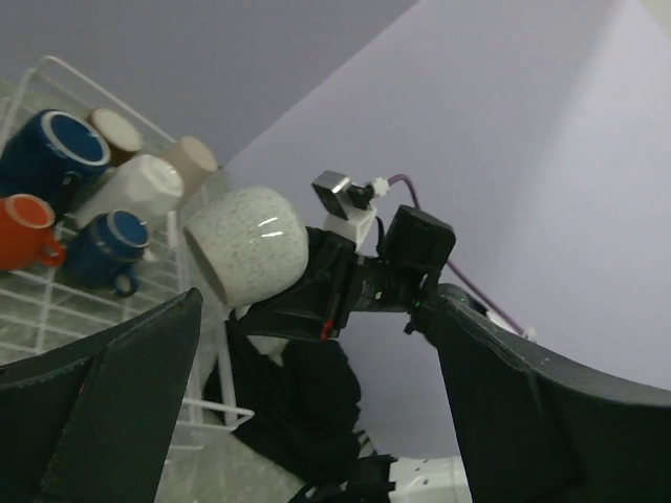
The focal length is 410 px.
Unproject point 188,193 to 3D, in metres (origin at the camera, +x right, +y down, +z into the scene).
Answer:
(-0.201, -0.084, 0.563)

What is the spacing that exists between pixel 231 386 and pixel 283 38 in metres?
0.642

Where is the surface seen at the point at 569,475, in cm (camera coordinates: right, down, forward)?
(3.8, 3.5, 6.5)

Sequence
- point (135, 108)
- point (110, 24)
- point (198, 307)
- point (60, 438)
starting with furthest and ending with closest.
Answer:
1. point (135, 108)
2. point (110, 24)
3. point (198, 307)
4. point (60, 438)

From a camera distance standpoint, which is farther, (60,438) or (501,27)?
(501,27)

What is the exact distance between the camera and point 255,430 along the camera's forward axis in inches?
23.14

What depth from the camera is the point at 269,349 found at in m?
0.748

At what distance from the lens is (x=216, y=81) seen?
78.3 cm

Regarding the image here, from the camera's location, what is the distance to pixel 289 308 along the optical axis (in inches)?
14.93

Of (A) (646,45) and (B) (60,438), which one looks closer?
(B) (60,438)

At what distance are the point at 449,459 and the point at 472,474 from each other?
48.9 cm

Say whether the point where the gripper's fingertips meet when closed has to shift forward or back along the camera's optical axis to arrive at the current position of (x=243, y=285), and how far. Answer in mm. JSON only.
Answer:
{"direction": "forward", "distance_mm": 175}

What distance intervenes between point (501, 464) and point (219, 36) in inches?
30.75

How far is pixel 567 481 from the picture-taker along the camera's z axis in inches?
2.63

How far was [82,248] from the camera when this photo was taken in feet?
1.384

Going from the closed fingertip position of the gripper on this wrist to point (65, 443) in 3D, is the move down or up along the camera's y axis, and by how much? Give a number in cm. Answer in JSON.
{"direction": "down", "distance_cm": 1.7}

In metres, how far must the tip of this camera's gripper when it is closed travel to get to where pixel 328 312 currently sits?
0.243

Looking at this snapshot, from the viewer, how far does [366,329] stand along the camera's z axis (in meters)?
0.866

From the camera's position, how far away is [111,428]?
91 millimetres

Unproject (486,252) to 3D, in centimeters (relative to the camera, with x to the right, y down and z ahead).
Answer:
(29.3, -0.4, 78.5)

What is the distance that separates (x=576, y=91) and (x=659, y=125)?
0.146 metres

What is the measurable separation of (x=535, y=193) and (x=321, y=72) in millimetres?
519

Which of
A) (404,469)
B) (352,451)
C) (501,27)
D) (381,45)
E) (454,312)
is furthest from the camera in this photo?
(381,45)

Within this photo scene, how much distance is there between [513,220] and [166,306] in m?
0.760

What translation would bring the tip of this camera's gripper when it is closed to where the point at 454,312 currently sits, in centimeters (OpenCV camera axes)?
(4.2, 0.0, -2.5)

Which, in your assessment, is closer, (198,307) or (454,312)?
(454,312)

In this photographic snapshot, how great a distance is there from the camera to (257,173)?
992 millimetres
